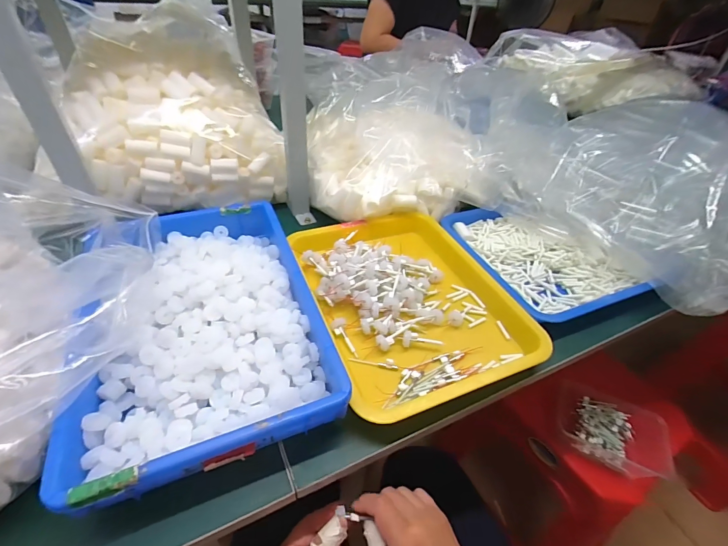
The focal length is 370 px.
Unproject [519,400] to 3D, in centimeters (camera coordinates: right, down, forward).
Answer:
(30.7, 25.1, 71.8)

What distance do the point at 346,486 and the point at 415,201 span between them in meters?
0.618

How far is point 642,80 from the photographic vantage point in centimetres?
102.2

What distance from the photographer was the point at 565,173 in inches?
24.53

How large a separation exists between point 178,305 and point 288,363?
0.159 meters

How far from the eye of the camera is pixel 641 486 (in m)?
0.574

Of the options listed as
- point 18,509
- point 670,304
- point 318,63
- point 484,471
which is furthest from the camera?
point 318,63

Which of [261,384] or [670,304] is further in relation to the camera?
[670,304]

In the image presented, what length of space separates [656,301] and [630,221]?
12.1cm

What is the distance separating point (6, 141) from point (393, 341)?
682 millimetres

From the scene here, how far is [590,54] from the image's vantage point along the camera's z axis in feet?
3.886

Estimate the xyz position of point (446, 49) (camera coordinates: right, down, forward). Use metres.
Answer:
(0.258, -0.701, 1.146)

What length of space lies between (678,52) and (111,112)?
2.002 m

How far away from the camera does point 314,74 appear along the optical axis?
3.587 feet

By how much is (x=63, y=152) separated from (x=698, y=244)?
0.835m

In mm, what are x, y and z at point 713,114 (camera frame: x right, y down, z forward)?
(710, -322, 743)

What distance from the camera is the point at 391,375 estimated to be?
42.4 cm

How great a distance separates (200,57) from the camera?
1.924 feet

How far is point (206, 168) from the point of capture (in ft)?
1.870

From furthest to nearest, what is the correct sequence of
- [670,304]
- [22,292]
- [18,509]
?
[670,304]
[22,292]
[18,509]

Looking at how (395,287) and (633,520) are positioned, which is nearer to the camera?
(395,287)

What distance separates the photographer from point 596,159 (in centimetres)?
61.4

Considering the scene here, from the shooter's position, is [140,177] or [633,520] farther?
[633,520]
